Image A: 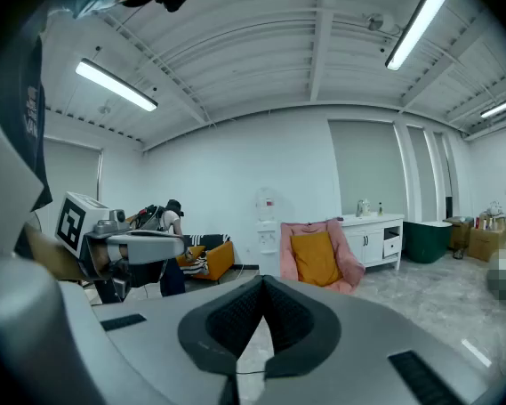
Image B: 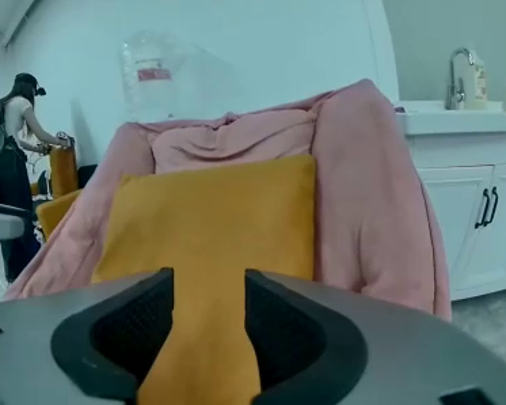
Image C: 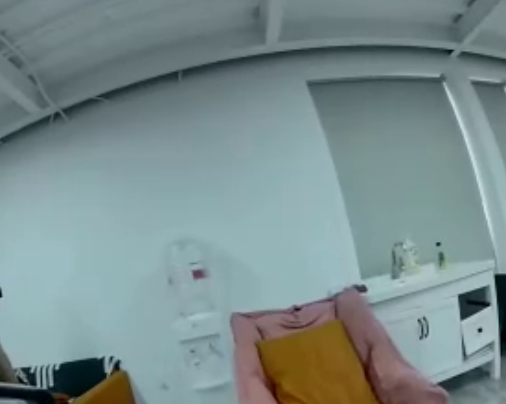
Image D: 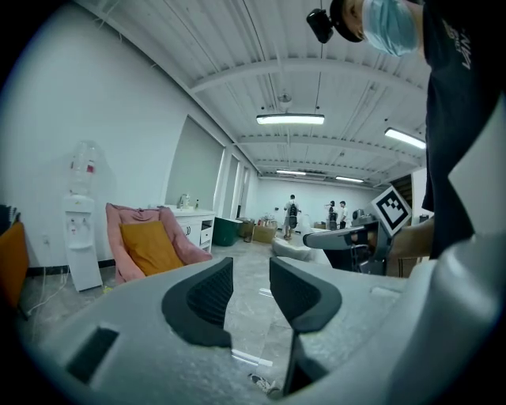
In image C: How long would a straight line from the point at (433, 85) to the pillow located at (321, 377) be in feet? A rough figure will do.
10 feet.
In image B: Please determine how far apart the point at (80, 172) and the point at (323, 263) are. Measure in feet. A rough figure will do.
7 feet.
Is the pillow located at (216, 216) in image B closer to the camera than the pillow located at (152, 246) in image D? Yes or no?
Yes.
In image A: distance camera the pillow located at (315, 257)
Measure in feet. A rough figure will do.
3 feet.
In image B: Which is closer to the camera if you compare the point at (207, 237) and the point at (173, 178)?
The point at (207, 237).
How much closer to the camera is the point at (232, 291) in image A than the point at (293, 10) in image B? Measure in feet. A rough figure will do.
2 feet.
